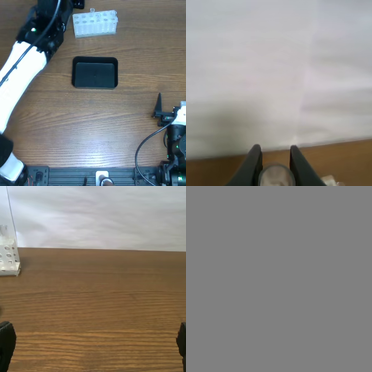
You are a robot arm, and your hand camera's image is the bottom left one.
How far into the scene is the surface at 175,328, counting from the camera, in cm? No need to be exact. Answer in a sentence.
The camera sees the surface at 175,328 at a depth of 33 cm.
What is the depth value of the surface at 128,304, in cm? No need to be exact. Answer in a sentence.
Measured from the camera, the surface at 128,304 is 38 cm away.
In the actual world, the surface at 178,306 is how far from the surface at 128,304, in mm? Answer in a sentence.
From the surface at 178,306 to the surface at 128,304 it is 118 mm.
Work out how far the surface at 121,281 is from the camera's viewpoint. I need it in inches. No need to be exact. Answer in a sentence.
In camera coordinates, the surface at 121,281 has a depth of 18 in.
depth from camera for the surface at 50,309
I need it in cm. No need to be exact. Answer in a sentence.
The estimated depth of the surface at 50,309 from the camera is 36 cm.
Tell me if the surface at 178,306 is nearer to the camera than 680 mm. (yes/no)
Yes.
